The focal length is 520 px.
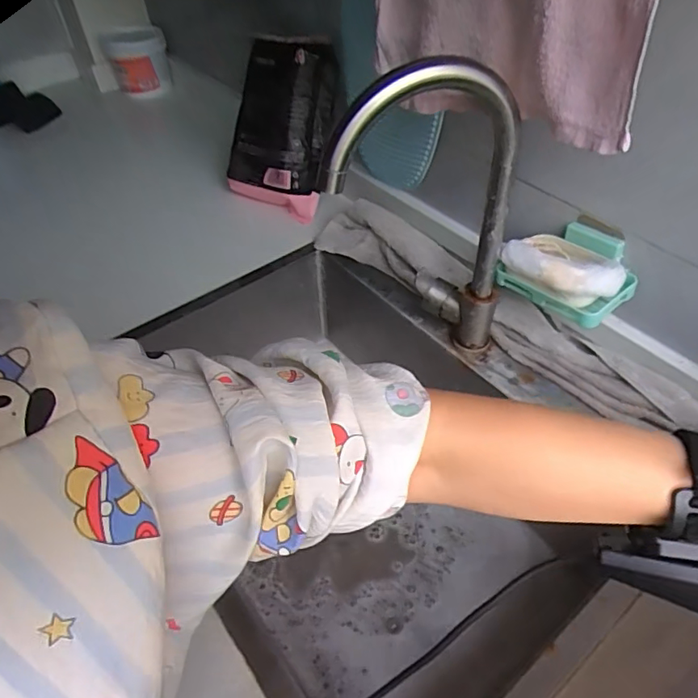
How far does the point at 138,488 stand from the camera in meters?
0.181

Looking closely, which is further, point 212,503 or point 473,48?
point 473,48

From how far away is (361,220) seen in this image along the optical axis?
78.5cm

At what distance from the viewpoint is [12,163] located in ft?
3.652

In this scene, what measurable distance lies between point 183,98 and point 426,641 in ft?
3.921

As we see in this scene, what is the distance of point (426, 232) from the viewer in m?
0.748

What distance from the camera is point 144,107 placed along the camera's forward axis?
3.861 ft

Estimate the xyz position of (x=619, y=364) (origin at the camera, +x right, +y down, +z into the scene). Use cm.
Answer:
(30.1, 1.8, 58.4)

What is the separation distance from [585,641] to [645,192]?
0.415m

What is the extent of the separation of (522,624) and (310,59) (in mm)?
772

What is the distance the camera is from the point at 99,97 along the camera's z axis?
1.214 meters

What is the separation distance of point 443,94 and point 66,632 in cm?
46.9

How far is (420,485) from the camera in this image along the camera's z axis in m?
0.293

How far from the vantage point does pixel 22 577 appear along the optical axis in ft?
0.543

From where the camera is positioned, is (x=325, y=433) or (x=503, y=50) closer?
(x=325, y=433)

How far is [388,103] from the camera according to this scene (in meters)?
0.396

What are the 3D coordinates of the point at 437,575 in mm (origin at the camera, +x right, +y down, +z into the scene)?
(109, 280, 648)

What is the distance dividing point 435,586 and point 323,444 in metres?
0.497

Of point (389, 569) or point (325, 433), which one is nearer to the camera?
point (325, 433)

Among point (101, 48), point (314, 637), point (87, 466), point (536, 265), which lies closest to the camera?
point (87, 466)

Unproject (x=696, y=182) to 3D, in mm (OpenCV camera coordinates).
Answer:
(317, -151, 478)

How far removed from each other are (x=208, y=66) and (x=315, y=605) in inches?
41.42

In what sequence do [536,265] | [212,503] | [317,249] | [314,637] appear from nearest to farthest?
[212,503] → [536,265] → [314,637] → [317,249]
